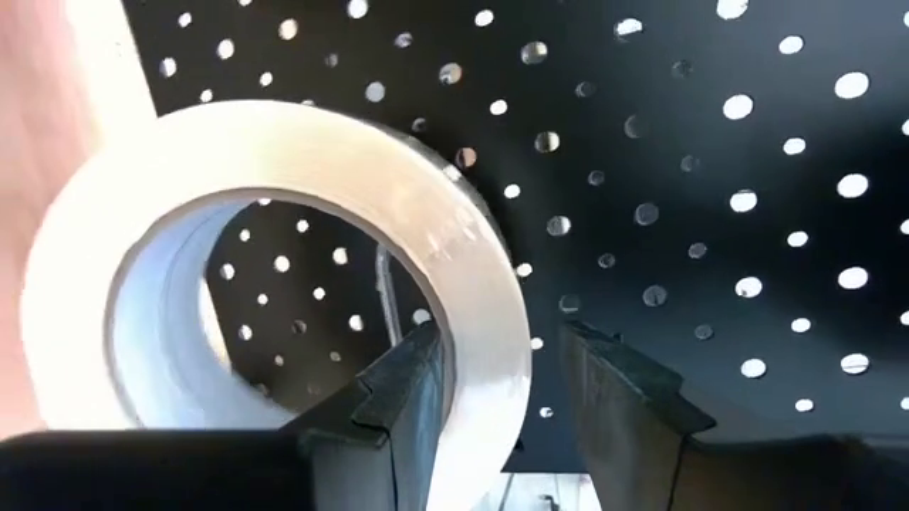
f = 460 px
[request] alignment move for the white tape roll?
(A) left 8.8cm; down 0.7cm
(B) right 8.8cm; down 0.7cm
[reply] A
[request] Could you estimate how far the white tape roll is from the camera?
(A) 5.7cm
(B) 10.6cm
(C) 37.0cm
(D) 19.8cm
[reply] B
